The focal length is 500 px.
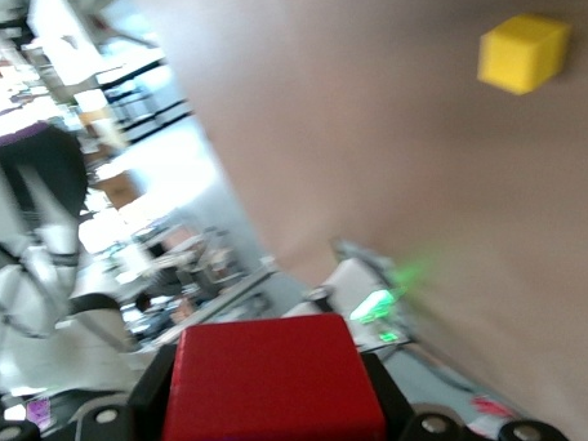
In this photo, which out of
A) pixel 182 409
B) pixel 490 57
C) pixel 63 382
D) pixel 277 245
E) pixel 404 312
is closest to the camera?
pixel 182 409

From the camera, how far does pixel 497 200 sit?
24.66 inches

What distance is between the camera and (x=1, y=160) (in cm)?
32.4

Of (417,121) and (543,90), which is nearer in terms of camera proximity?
(543,90)

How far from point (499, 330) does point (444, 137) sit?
34.6 cm

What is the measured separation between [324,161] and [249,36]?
0.912 feet

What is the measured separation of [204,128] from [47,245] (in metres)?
1.18

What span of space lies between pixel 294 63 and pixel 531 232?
1.568 feet

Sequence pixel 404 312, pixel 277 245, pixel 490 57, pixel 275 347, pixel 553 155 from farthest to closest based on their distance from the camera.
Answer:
pixel 277 245
pixel 404 312
pixel 553 155
pixel 490 57
pixel 275 347

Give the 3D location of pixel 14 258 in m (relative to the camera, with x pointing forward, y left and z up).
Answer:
(0.356, 0.196, -0.026)

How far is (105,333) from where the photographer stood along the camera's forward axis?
1.443 ft

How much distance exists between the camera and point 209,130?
1.47 m

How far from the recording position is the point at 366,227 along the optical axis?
0.97 metres

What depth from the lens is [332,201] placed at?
103.6cm

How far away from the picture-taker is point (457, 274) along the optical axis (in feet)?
2.62

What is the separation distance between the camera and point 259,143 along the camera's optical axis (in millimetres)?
1195

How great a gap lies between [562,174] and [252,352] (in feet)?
1.61

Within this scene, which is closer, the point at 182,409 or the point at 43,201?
the point at 182,409

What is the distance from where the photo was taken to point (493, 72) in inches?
18.28

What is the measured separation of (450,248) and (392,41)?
0.33 metres

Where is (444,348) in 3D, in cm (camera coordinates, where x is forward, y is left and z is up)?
(98.8, -29.6, -25.2)

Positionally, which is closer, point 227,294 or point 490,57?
point 490,57

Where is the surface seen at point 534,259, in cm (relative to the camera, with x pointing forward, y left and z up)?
(63.0, -30.7, -5.0)
